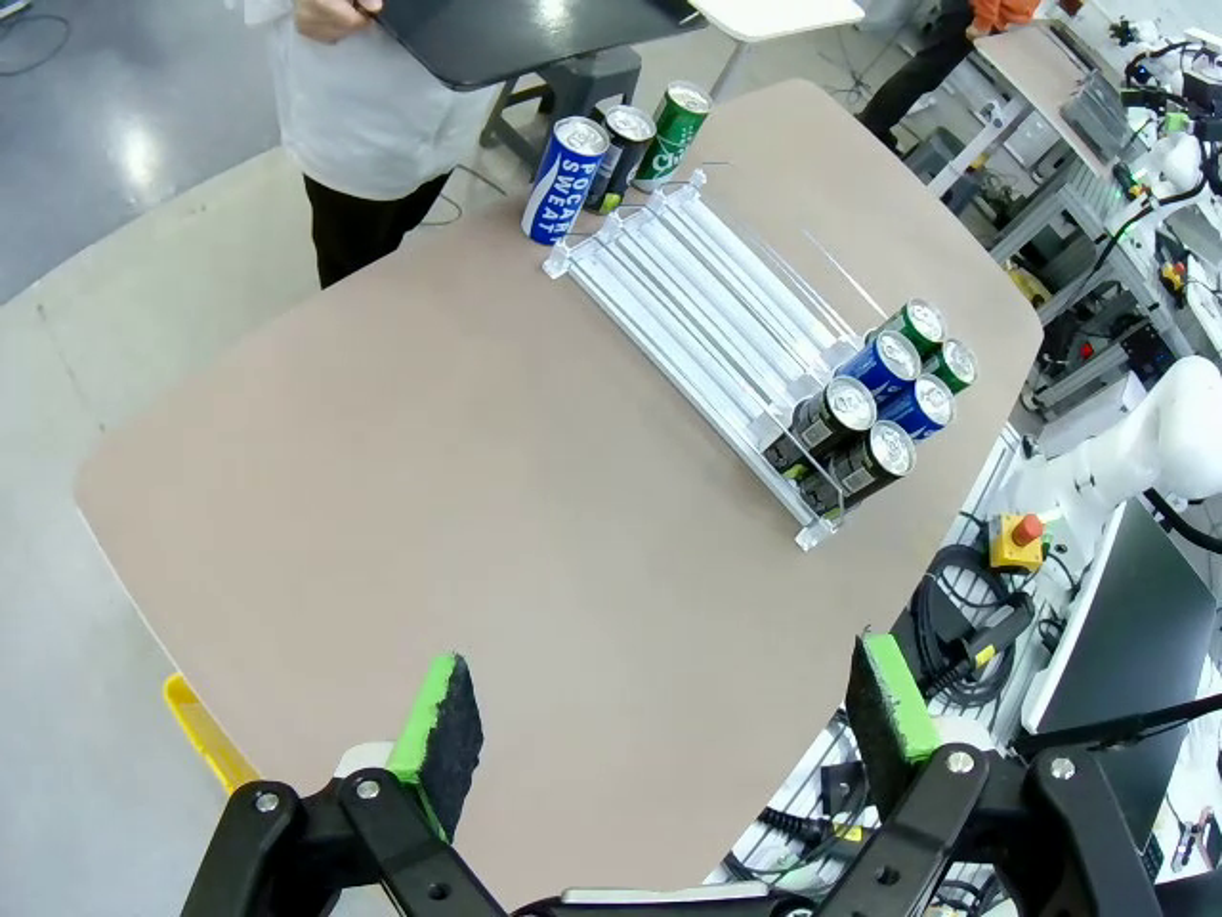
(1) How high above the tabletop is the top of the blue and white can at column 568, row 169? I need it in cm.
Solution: 12.8 cm
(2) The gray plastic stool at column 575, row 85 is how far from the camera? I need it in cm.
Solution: 158.0 cm
